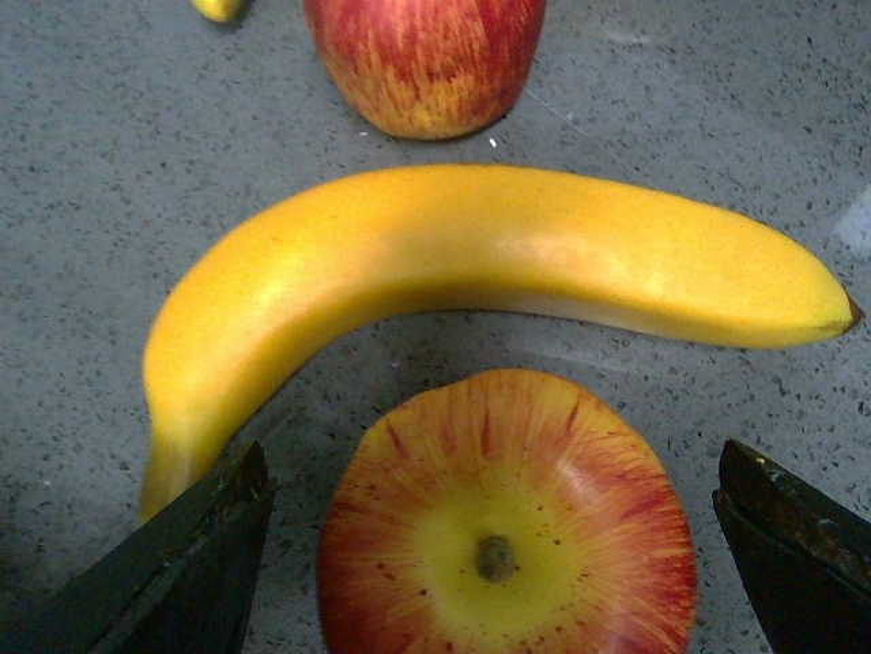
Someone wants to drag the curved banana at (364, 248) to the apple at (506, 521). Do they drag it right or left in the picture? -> Right
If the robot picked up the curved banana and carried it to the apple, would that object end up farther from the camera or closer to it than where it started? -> Closer
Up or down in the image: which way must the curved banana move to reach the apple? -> Down
